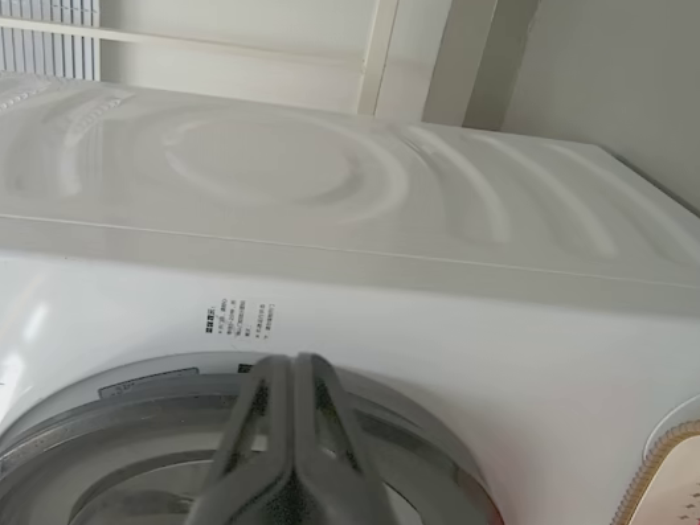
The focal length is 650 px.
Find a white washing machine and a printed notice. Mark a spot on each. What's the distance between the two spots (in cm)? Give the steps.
White washing machine: at (28, 261), depth ≈ 46.6 cm
Printed notice: at (240, 318), depth ≈ 49.3 cm
Difference across the image ≈ 15.6 cm
Depth difference = 49.3 - 46.6 = 2.7 cm
Straight-line distance = √(difference across the image² + depth difference²) = √(15.6² + 2.7²) = 15.8 cm
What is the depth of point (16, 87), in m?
0.82
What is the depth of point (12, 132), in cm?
67.3
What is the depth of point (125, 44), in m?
1.41
